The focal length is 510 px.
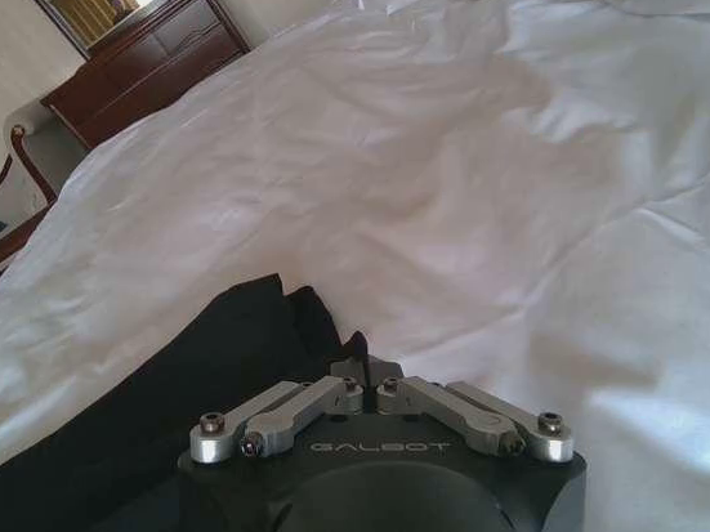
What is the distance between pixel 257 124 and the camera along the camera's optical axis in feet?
2.506

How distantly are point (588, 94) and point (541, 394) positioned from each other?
0.221m

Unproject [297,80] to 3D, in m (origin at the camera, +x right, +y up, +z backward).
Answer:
(-0.092, 0.293, -0.790)

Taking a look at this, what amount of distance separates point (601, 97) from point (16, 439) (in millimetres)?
558

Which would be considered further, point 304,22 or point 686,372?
point 304,22

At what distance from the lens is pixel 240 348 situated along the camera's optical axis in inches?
13.51

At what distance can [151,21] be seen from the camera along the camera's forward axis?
2.704 m

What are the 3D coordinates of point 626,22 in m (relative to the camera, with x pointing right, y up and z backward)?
(0.221, 0.199, -0.412)

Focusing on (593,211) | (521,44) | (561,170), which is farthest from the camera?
(521,44)

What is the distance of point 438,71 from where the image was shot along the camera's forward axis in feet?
1.878

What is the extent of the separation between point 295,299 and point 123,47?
296.1 cm

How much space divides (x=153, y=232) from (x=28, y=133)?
8.388 ft

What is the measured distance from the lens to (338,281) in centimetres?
36.5

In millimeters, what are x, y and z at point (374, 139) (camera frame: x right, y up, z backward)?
(20, 130, -519)

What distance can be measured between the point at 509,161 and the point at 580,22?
222 mm

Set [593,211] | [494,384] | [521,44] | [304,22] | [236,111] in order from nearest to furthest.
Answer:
[494,384], [593,211], [521,44], [236,111], [304,22]

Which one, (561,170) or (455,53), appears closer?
(561,170)

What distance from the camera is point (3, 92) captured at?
311.8 centimetres

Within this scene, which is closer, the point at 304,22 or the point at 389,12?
the point at 389,12

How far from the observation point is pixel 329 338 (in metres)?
0.322

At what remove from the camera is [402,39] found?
0.737 meters

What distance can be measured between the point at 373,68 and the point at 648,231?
52.6cm

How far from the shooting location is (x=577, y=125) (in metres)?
0.322
